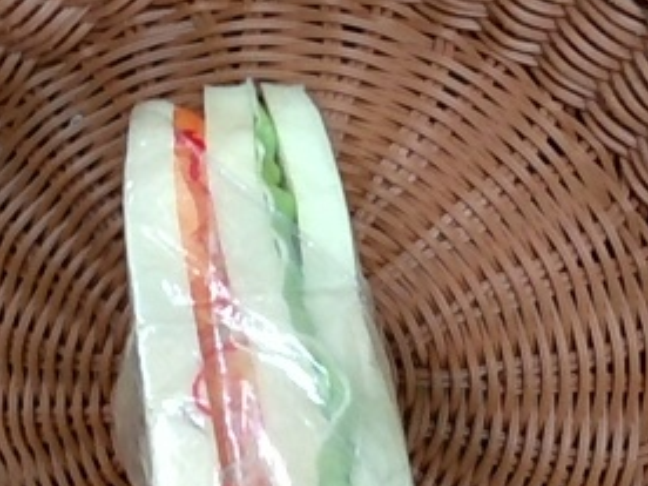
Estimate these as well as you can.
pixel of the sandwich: <264, 423>
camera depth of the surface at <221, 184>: 21.0 cm.
